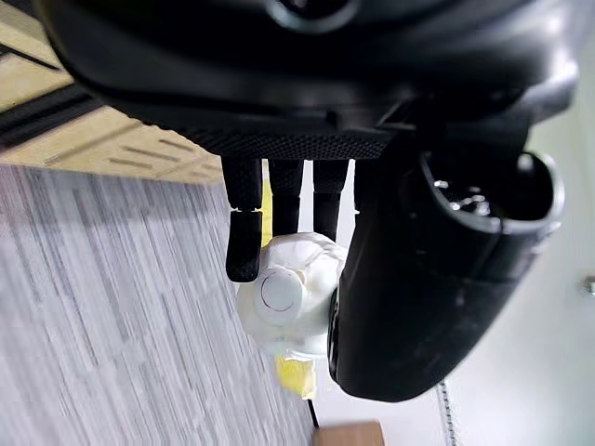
Q1. What's the depth to the surface at <370, 150>? No need to be exact. Spell it out.
A1. eighty-six millimetres

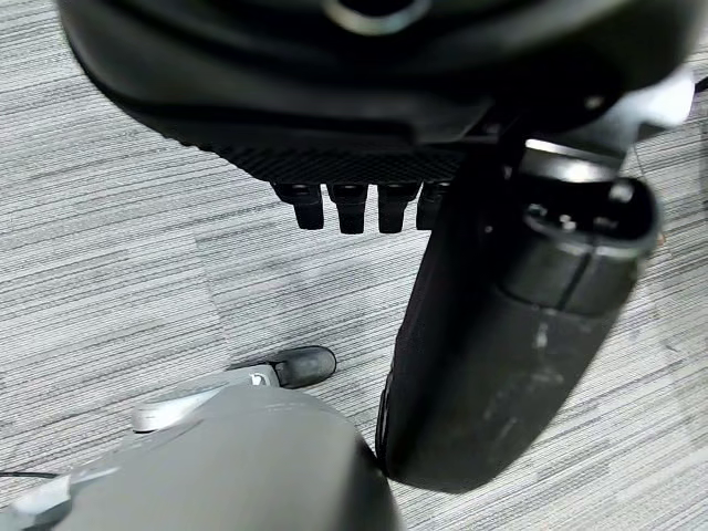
Q2. What's the depth to the surface at <225, 133>? No need to be exact. Spell it out.
A2. fifty-nine millimetres

